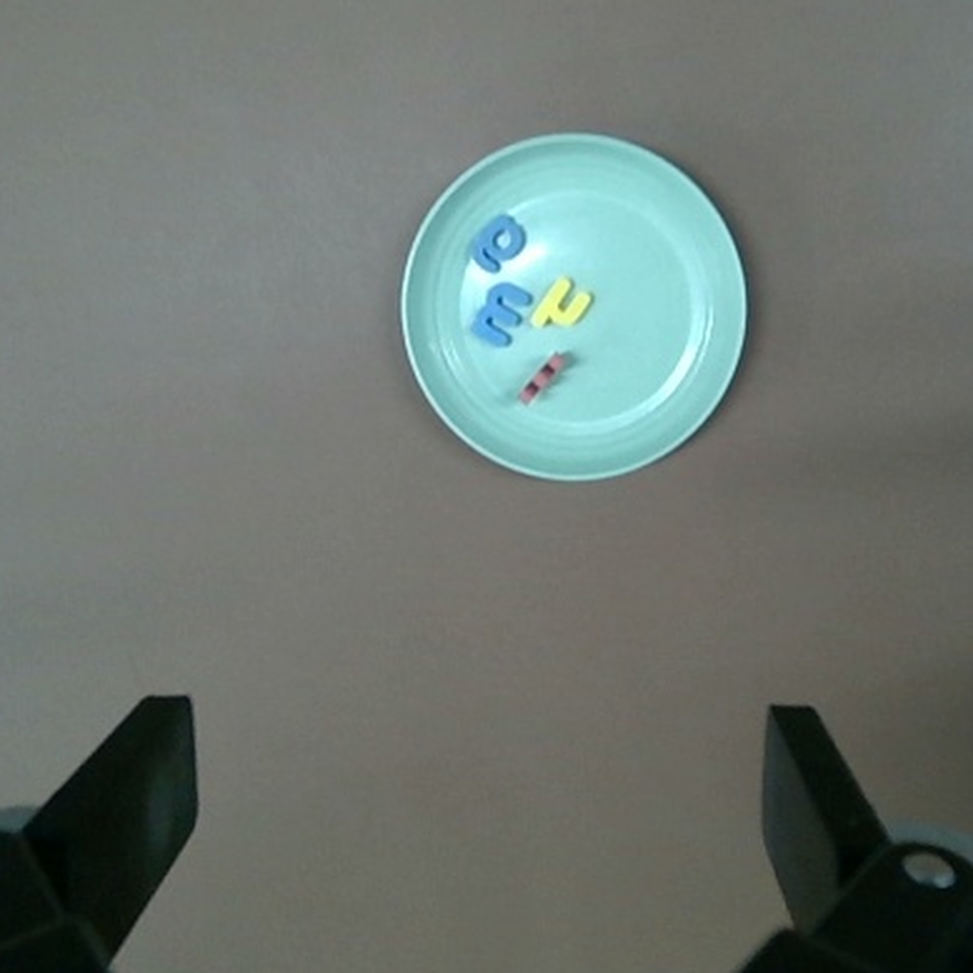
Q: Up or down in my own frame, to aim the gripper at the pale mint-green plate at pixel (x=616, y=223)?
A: up
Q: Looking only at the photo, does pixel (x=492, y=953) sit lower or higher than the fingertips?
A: lower
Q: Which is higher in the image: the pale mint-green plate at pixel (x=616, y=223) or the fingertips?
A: the pale mint-green plate at pixel (x=616, y=223)
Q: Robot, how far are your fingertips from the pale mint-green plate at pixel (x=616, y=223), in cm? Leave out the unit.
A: 44.0
